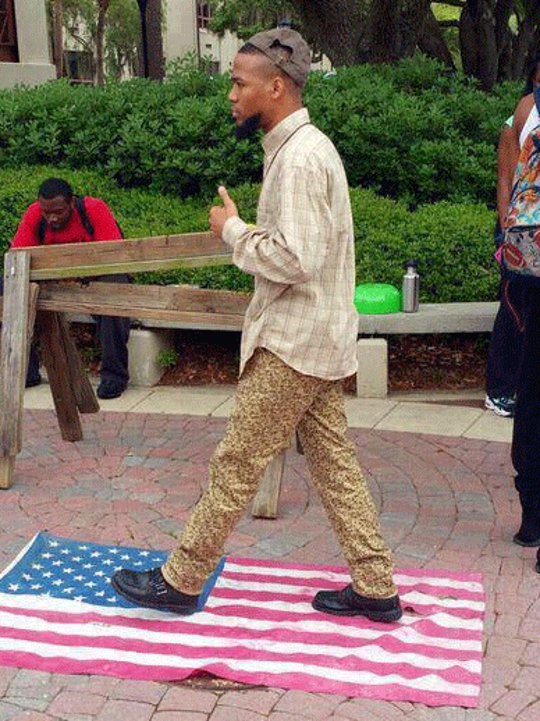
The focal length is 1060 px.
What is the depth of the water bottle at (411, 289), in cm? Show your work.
Edges: (410, 259), (410, 312)
Real size ≈ 32.3 cm
Size in the image = 312 - 259 = 53 px
Distance = focal length * real size / size in the image = 1060 * 32.3 / 53 = 646.0 cm
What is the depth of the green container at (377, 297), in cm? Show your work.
Edges: (354, 298), (401, 298)
Real size ≈ 28.4 cm
Size in the image = 401 - 354 = 47 px
Distance = focal length * real size / size in the image = 1060 * 28.4 / 47 = 640.5 cm
